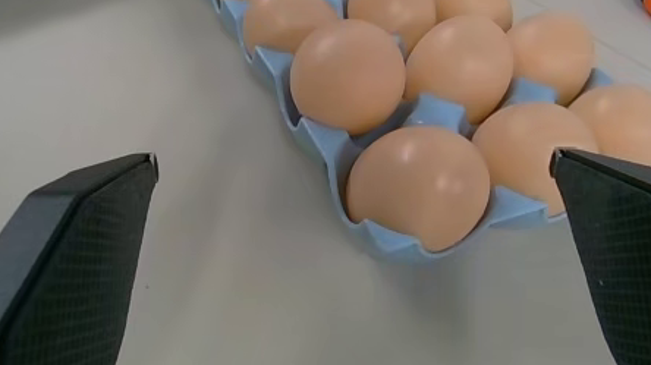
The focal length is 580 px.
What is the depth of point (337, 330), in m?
0.173
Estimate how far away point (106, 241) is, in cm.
7.9
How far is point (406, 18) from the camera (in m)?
0.260
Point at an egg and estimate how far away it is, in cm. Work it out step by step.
Pixel: (420, 182)
Edge pixels: (359, 158), (484, 208)
Size in pixels = √((484 - 359)² + (208 - 158)²) = 135 px
True size ≈ 4.2 cm
Depth = focal length × true size / size in pixels = 580 × 4.2 / 135 = 18.0 cm
